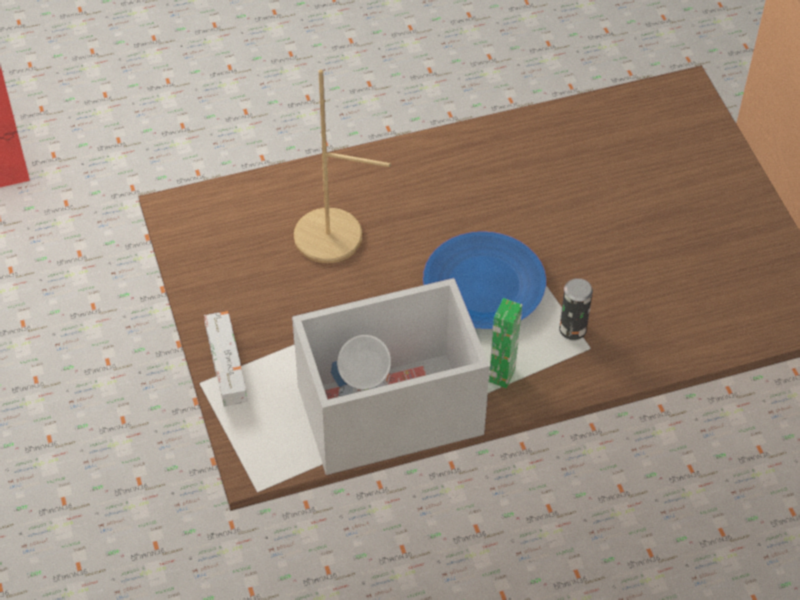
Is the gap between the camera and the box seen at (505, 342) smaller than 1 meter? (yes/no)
No
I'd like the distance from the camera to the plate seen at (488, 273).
3.34 meters
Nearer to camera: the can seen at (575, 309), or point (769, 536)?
The can seen at (575, 309)
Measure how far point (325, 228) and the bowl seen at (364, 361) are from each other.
0.43 meters
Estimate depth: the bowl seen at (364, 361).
3.04 meters
